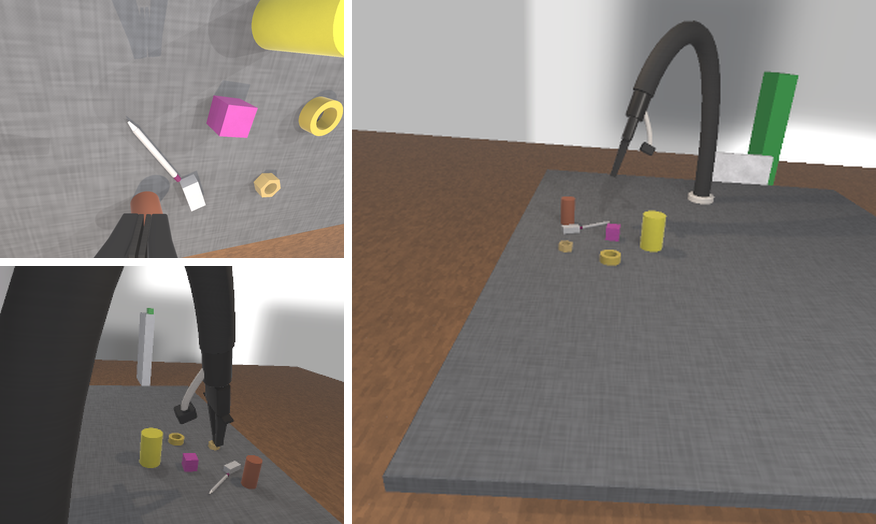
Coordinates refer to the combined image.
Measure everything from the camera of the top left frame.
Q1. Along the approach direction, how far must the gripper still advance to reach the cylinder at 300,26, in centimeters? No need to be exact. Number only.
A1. 7

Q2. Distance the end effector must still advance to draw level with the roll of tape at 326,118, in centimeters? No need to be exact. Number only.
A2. 19

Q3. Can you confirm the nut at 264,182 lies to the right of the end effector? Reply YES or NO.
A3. YES

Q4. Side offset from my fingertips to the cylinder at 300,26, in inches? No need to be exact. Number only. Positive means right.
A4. 4

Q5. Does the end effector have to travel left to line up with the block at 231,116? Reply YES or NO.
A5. NO

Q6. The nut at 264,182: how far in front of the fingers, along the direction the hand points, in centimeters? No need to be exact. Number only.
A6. 19

